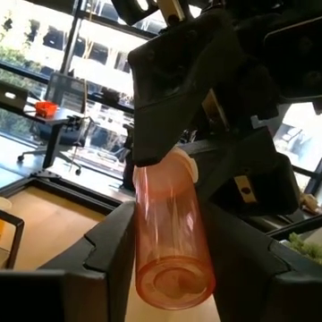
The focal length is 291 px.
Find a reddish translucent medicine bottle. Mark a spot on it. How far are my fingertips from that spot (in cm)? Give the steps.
Where the fingertips would meet: pixel (165, 214), depth ~ 11.0 cm
Reddish translucent medicine bottle: pixel (171, 234), depth ~ 8.9 cm
Forward = object depth - fingertip depth = 8.9 - 11.0 = -2.1 cm
Right of the fingertips ~ 0.0 cm
Down from the fingertips ~ 0.3 cm
Distance = sqrt(forward**2 + right**2 + down**2) = sqrt((-2.1)**2 + 0.0**2 + 0.3**2) = 2.1 cm
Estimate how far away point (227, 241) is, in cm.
7.5
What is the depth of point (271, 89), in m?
0.188
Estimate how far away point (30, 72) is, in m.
3.231
